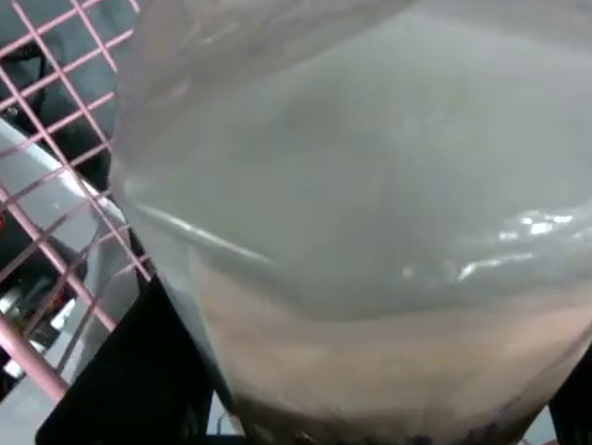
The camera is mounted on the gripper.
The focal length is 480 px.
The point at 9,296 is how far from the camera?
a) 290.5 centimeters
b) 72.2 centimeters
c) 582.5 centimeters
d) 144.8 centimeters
b) 72.2 centimeters
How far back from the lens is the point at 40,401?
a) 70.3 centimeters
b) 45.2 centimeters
a) 70.3 centimeters
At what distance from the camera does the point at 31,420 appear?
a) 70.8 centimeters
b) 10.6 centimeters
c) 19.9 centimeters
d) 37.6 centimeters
a) 70.8 centimeters
